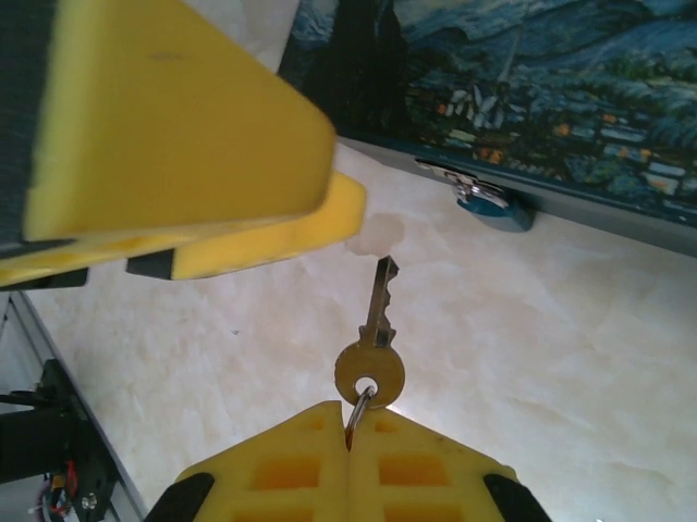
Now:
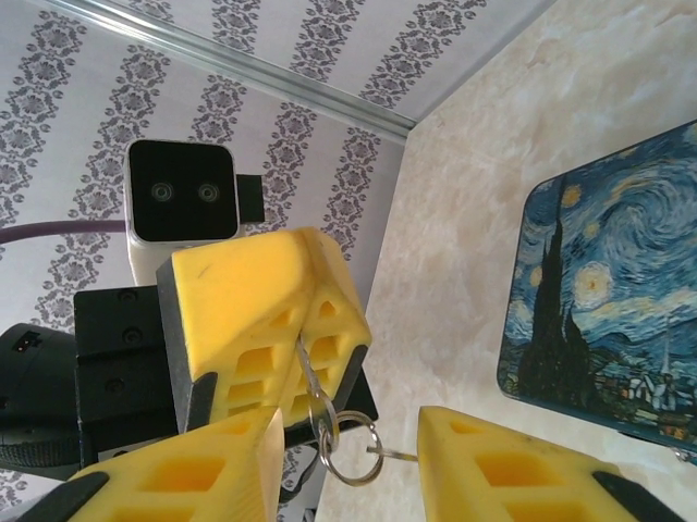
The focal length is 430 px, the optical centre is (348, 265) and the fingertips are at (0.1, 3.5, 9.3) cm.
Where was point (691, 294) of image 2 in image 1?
out of view
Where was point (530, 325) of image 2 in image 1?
[331, 21]
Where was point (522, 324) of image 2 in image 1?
[319, 19]
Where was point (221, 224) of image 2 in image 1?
out of view
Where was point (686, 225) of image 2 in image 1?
out of view
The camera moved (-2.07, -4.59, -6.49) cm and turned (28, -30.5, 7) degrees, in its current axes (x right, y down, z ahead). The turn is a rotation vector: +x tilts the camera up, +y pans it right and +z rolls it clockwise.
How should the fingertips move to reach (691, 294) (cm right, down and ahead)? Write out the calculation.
Match in image 1: out of view, so can't triangulate
Depth by eye ≈ 15.7 cm
Right of the camera ≈ 12.7 cm
Down from the camera ≈ 1.1 cm
Offset = (right, down, depth) - fingertips = (12.7, 1.1, 15.7) - (0.1, 3.5, 9.3) = (12.6, -2.4, 6.4) cm
Is that point where the fingertips would close? no
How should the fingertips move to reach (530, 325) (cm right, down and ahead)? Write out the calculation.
Match in image 1: (331, 21)
Lens distortion: small
Corrected for the turn = (331, 21) rotated by (-28, 30.5, -7) degrees = (550, 234)
Parallax in y = 234 - 325 = -91 px
Pixels from centre = 234 - 265 = -31 px
Depth = (focal length * move down - pixels from centre * move ahead) / parallax = (430 * (-4.59) - (-31) * (-6.49)) / (-91) = (-1973.7 - 201.19) / (-91) = -2174.89 / (-91) = 23.9 cm
Right of the camera = (x - centre x) * depth / focal length = (530 - 348) * 23.9 / 430 = 10.1 cm
Down from the camera = (y - centre y) * depth / focal length = (325 - 265) * 23.9 / 430 = 3.3 cm
Offset = (right, down, depth) - fingertips = (10.1, 3.3, 23.9) - (0.1, 3.5, 9.3) = (10.0, -0.2, 14.6) cm
Is that point where the fingertips would close? no
